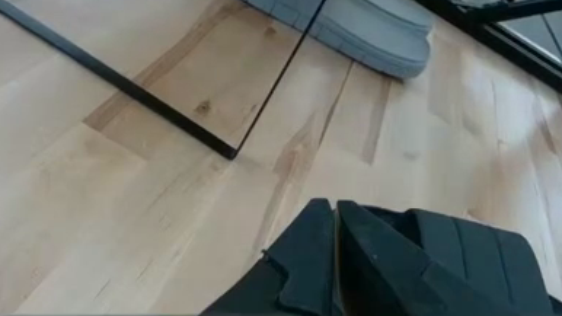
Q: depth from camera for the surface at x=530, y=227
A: From the viewpoint of this photo, the surface at x=530, y=227 is 439 mm away.
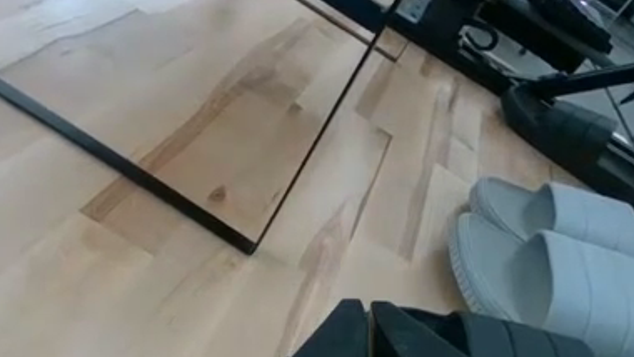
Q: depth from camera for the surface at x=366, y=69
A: From the viewpoint of this photo, the surface at x=366, y=69 is 608 mm away.
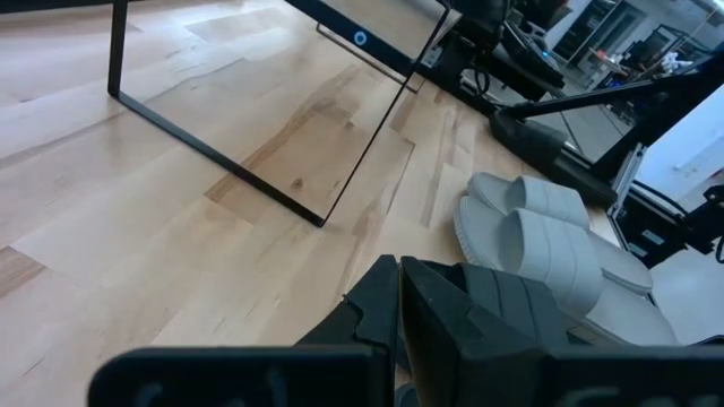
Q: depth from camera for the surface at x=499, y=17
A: From the viewpoint of this photo, the surface at x=499, y=17 is 620 mm away.
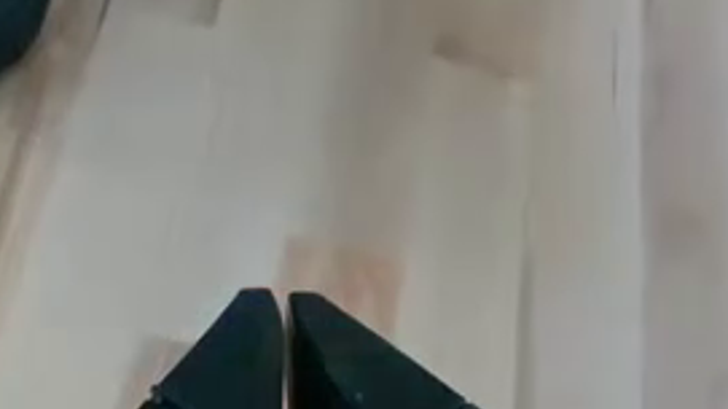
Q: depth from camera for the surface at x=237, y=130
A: From the viewpoint of this photo, the surface at x=237, y=130 is 382 mm away.
